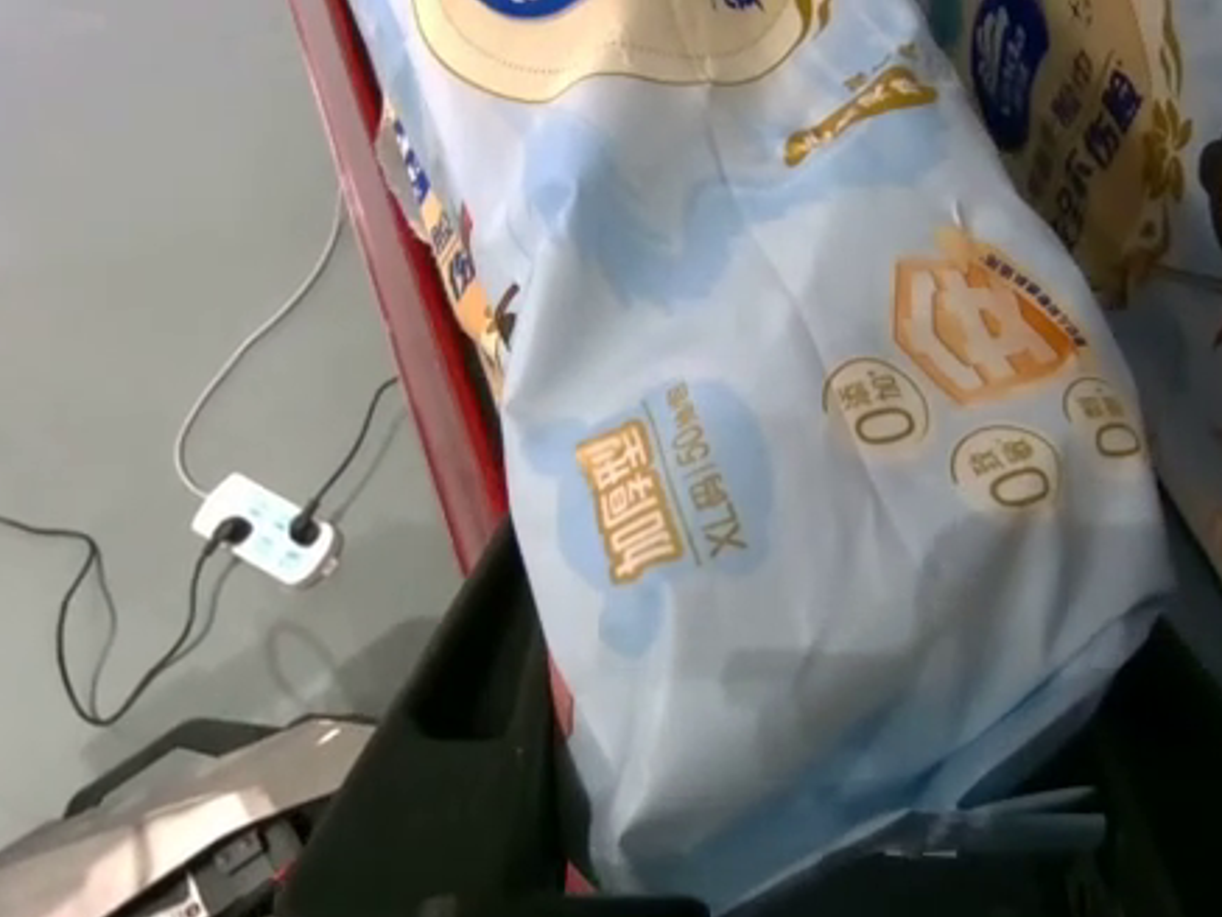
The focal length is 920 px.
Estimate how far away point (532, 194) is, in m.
0.10
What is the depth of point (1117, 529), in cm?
8.3
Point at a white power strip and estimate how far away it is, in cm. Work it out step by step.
Pixel: (292, 560)
Edges: (251, 566), (286, 502)
Span in the image = √((286 − 251)² + (566 − 502)²) = 73 px
Physical span ≈ 9.2 cm
Depth = focal length × physical span / span in the image = 920 × 9.2 / 73 = 115.9 cm
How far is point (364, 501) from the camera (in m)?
1.19
